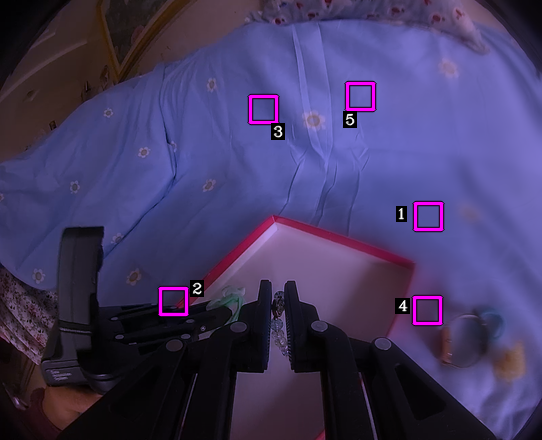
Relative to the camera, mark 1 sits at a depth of 233 millimetres.
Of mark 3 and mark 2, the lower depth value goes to mark 2.
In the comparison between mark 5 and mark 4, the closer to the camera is mark 4.
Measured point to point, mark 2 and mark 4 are 334 millimetres apart.
